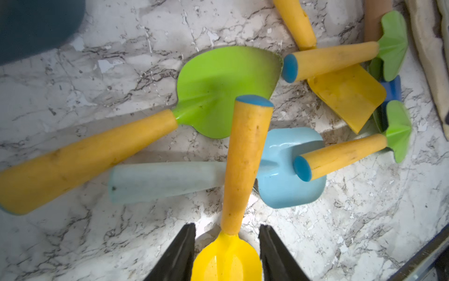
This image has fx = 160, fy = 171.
(1) With equal real widths, which would appear wider in the image: the shovel at (x=228, y=72) or the yellow handle at (x=50, y=182)?
Solution: the yellow handle
(2) If a wiper moved leftward across the whole photo, which would it pass later, the yellow handle at (x=50, y=182) or the shovel at (x=228, y=72)?
Solution: the yellow handle
(3) Is the list [the shovel at (x=228, y=72), the yellow handle at (x=50, y=182)] already sorted by image x from largest to smallest, with x growing rightward?
Solution: yes
(4) If the robot must leave behind whichever item appears nearer the top of the photo, which of the shovel at (x=228, y=72) or the yellow handle at (x=50, y=182) does it take?
Solution: the yellow handle
(5) Moving straight at a fixed speed, which of the shovel at (x=228, y=72) or the yellow handle at (x=50, y=182) would take the camera more seconds to touch?
Solution: the shovel
